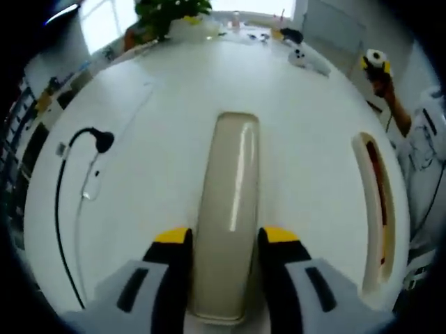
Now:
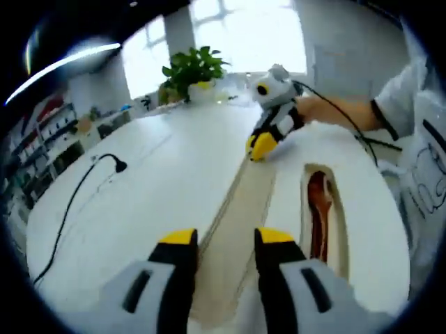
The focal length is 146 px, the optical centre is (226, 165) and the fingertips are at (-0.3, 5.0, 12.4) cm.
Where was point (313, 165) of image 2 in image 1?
[364, 134]
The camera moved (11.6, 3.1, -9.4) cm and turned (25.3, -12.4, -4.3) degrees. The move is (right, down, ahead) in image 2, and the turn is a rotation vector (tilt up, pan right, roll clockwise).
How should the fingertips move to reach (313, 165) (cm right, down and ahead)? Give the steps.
In image 1: (364, 134)
Lens distortion: too large to triangulate
Depth ≈ 19.4 cm
Right of the camera ≈ 13.2 cm
Down from the camera ≈ 0.0 cm
Offset = (right, down, depth) - fingertips = (13.2, 0.0, 19.4) - (-0.3, 5.0, 12.4) = (13.5, -5.0, 7.0) cm
Between the fingers? no
